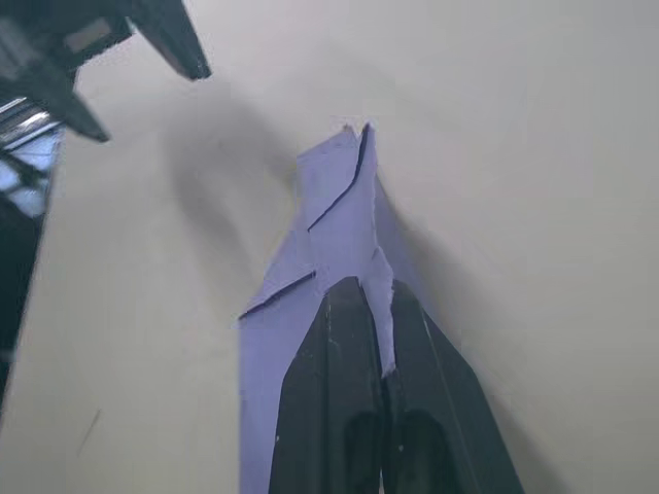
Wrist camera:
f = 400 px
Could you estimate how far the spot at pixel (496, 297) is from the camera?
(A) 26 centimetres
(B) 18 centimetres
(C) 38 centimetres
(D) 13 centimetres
D
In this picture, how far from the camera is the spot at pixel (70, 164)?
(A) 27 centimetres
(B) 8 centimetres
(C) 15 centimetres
A
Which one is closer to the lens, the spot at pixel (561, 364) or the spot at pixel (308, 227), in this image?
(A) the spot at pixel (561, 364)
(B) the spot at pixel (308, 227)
A
